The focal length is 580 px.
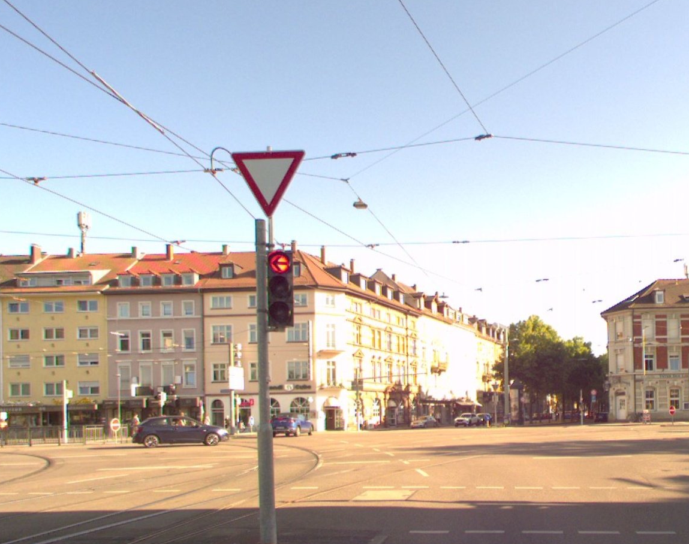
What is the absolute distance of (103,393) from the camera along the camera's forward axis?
65.1m

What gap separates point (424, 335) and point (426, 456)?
62150mm

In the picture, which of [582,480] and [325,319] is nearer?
[582,480]

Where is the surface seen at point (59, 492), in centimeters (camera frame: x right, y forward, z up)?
(-524, 1202, -417)

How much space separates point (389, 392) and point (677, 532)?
63376mm

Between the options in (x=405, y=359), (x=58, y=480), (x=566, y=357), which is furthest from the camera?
(x=405, y=359)

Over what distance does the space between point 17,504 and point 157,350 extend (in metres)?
55.5

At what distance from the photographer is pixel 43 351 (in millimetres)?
67478

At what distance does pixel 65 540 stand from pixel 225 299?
57502 millimetres

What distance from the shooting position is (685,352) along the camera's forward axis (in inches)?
1995

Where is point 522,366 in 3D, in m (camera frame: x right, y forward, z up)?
(20.38, 64.38, -10.11)

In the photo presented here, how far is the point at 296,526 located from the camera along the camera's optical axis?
7227 millimetres

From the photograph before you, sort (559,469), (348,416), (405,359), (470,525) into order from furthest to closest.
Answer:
(405,359), (348,416), (559,469), (470,525)

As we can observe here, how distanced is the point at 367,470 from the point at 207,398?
2021 inches

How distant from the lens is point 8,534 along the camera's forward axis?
7.87 m

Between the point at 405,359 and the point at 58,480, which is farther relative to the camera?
the point at 405,359

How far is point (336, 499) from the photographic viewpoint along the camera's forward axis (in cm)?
918

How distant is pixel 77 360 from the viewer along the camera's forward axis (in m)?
66.6

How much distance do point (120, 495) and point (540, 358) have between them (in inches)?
2364

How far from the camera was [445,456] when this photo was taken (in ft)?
54.7

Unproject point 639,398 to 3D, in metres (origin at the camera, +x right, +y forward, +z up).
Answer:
(28.31, 50.86, -11.27)

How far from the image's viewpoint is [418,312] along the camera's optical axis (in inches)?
3020

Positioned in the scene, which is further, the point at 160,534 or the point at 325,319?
the point at 325,319
